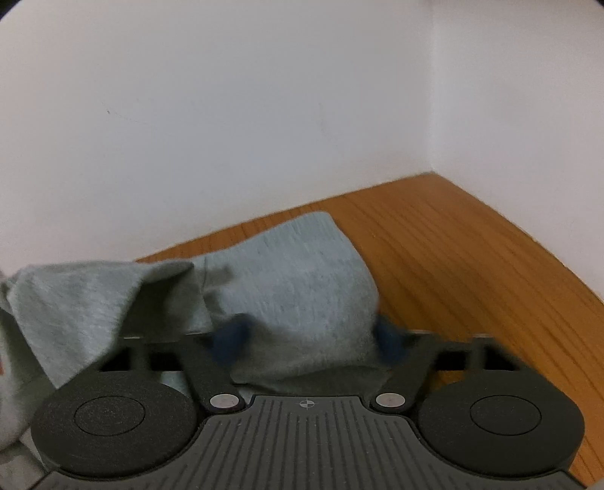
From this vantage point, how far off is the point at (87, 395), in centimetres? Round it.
4

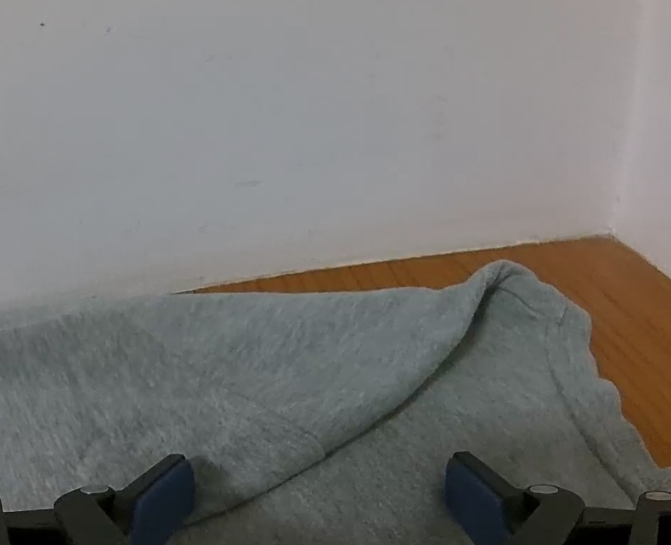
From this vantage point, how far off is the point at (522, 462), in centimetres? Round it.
15

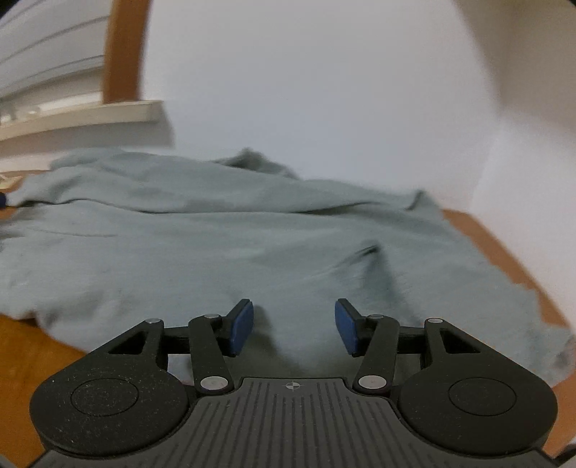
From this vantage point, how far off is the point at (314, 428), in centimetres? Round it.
4

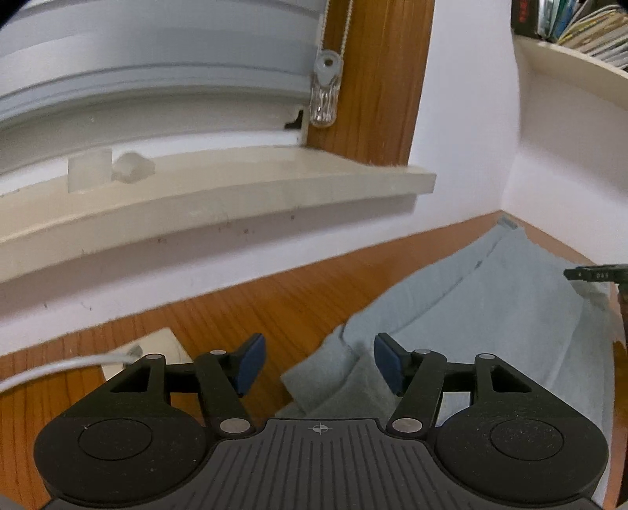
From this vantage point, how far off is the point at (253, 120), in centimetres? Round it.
30

